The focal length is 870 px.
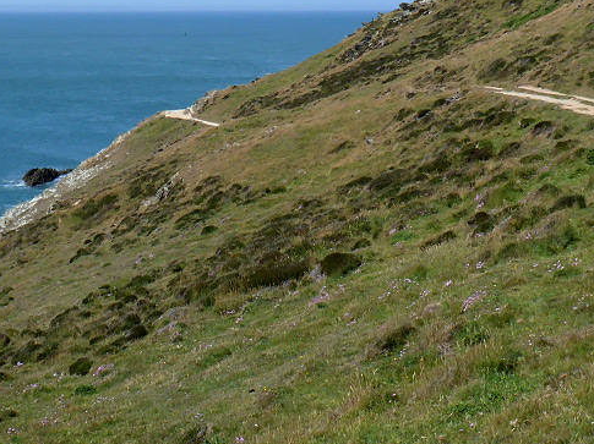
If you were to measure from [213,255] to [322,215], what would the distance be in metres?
5.17

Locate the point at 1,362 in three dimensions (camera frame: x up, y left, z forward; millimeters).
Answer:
(-5530, 11508, 33629)

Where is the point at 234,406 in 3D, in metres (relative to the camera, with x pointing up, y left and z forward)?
(-4.11, 1.43, 20.02)

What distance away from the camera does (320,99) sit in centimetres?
7746

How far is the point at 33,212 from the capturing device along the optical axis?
238ft

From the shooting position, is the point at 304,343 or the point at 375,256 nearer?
the point at 304,343

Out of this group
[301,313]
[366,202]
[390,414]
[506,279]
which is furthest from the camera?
[366,202]

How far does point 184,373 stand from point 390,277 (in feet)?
23.4

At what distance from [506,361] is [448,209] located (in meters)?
17.0

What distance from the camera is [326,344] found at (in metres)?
23.0

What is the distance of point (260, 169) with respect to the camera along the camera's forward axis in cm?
5359

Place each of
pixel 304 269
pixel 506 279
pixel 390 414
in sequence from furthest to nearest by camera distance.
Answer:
pixel 304 269 → pixel 506 279 → pixel 390 414

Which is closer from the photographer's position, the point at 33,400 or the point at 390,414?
the point at 390,414

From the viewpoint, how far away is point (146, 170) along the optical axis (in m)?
69.3

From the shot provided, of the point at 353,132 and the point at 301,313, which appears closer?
the point at 301,313

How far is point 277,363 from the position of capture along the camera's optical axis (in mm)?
22828

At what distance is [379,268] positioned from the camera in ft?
96.7

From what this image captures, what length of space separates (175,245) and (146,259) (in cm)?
185

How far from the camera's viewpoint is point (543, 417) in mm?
14715

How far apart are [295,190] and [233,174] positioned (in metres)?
8.20

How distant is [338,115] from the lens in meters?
61.1

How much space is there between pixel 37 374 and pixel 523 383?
1939 centimetres

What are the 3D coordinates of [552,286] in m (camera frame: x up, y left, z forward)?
(-1.46, -5.91, 21.73)
